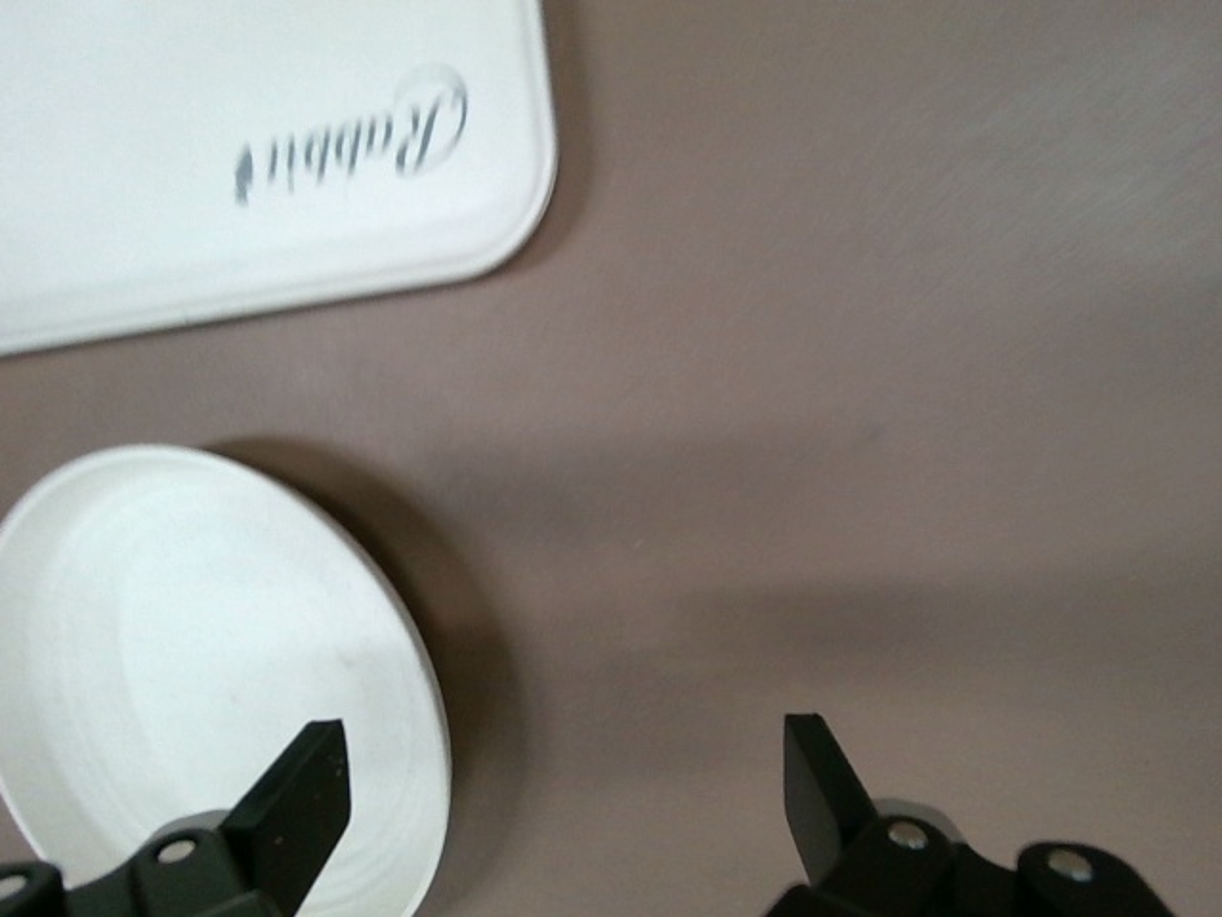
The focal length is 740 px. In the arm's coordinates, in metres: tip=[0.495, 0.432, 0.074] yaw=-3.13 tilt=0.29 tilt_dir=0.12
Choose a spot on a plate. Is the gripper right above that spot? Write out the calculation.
Plate: at (193, 616)
Going straight down, the gripper lands at: (644, 618)
Error right in the picture ≈ -0.171 m
Error up in the picture ≈ -0.012 m
Picture right, in the arm's axes = (cos(yaw), sin(yaw)) = (cos(-3.13), sin(-3.13)) = (-1.000, -0.012)
Picture up, in the arm's axes = (-sin(yaw), cos(yaw)) = (0.012, -1.000)
Move = error right * picture right + error up * picture up = -0.171 * (-1.000, -0.012) + (-0.012) * (0.012, -1.000) = (0.171, 0.014) m
New position = tip + move = (0.495, 0.432) + (0.171, 0.014) = (0.666, 0.446) m
Distance to move = sqrt(0.171^2 + 0.014^2) = 0.172 m
Lined up (within 0.02 m)? 0.172 >= 0.02, so no
